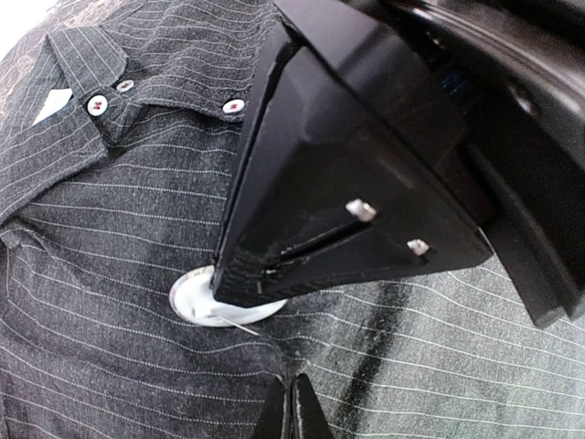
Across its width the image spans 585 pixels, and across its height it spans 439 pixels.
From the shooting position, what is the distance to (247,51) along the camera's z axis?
0.576ft

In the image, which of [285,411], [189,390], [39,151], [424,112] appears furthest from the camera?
[39,151]

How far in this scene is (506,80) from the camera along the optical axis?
0.029 meters

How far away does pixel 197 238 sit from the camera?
0.131 meters

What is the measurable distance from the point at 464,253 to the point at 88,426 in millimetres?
151

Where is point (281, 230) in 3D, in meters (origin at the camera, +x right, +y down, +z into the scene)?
(-0.001, 0.002, 0.061)

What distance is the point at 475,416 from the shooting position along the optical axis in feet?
0.402

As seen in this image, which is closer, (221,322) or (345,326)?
(221,322)

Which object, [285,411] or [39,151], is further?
[39,151]

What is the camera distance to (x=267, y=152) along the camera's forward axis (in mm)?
53

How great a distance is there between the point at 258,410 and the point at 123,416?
0.177 ft

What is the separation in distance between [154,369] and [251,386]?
3.8cm

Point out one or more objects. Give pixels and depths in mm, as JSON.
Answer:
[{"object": "brooch", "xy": [192, 301], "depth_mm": 102}, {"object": "clothing", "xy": [110, 210], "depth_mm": 128}]

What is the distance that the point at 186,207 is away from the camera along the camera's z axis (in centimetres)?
13.2

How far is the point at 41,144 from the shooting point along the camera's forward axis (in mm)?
127

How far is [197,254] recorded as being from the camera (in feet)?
0.426

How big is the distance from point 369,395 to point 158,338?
0.091 m

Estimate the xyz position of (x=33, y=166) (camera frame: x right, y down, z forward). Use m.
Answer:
(-0.129, -0.028, 0.123)
